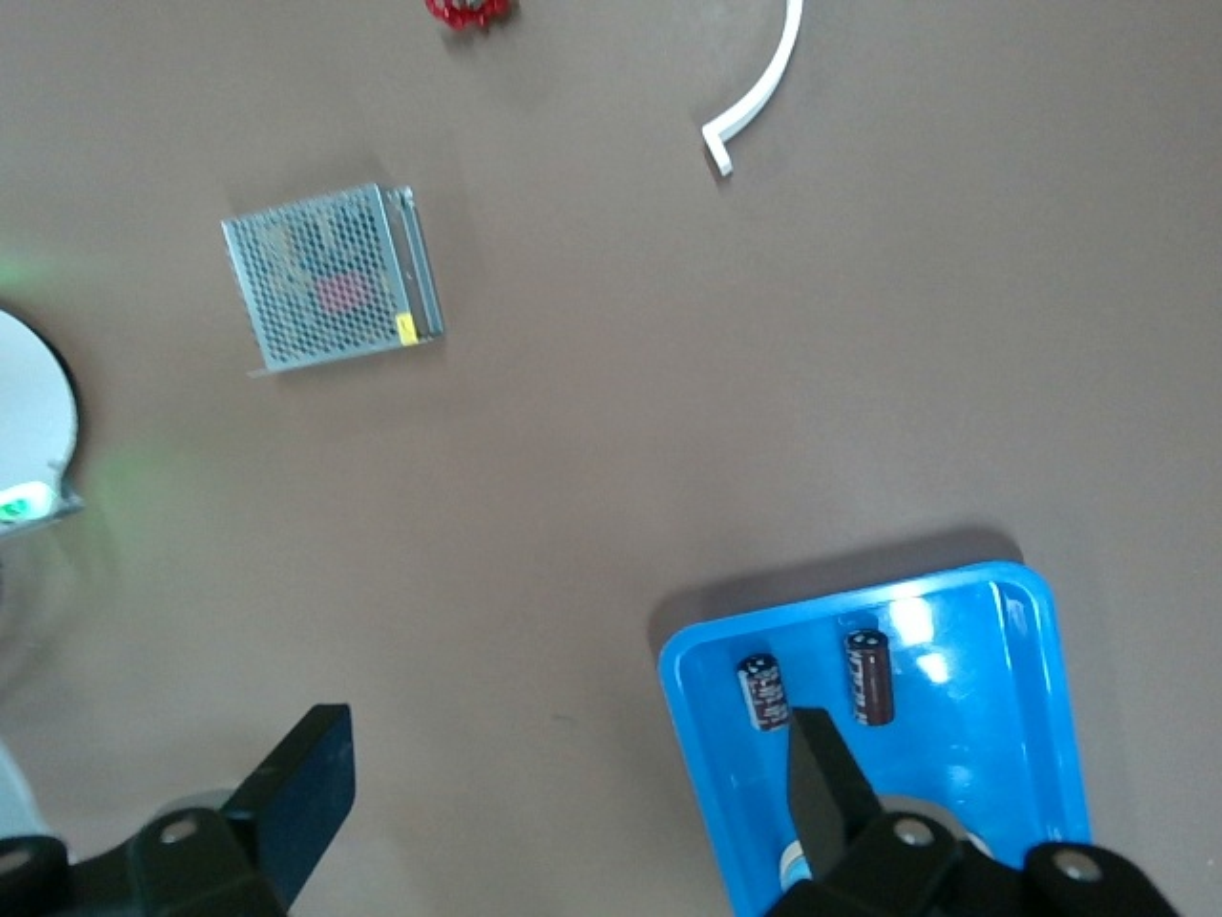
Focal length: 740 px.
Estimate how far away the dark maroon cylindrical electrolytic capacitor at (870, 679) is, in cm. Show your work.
Physical size: about 6.6 cm
Edges: (865, 629), (876, 724)
Size in the image = sqrt((876 - 865)^2 + (724 - 629)^2) = 96 px
Distance from the camera = focal length * physical size / size in the image = 740 * 6.6 / 96 = 50.9 cm
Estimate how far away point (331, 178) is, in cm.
48.8
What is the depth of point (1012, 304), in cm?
45.9
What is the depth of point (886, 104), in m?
0.438
